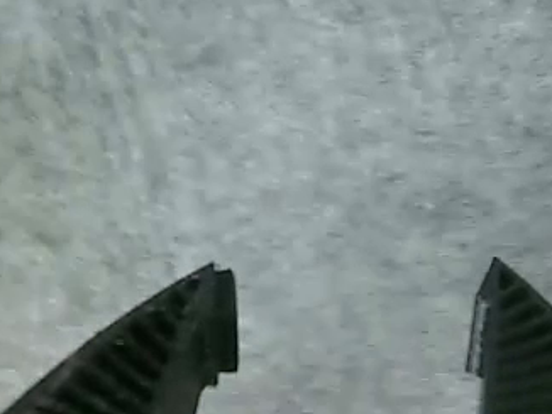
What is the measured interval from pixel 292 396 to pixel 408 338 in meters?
0.044

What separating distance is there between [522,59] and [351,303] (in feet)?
0.294

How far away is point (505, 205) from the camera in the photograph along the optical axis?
0.234 metres

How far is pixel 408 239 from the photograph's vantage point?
0.772 feet

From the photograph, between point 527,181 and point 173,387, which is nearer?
point 173,387

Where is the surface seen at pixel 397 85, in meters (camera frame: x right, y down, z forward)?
(0.035, -0.035, 0.219)

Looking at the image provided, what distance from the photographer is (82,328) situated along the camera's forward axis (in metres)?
0.248

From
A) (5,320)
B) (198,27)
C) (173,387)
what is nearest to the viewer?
(173,387)

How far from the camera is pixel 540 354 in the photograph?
106 millimetres

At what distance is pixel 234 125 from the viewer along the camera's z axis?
22.2 centimetres

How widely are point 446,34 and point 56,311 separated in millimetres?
146

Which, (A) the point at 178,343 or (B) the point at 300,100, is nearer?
(A) the point at 178,343

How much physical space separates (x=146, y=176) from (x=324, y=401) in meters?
0.096

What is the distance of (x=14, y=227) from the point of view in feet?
0.769

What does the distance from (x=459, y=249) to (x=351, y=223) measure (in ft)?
0.114

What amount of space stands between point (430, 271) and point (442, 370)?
0.118ft

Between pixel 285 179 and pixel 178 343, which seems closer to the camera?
pixel 178 343

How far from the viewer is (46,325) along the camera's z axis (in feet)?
0.812

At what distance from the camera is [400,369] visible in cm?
25.2

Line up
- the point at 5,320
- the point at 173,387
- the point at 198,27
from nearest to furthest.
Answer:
the point at 173,387, the point at 198,27, the point at 5,320

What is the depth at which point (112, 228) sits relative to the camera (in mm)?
234

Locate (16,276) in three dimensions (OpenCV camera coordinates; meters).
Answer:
(-0.081, 0.022, 0.241)

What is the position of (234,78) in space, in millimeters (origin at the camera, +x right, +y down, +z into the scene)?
(-12, -37, 217)
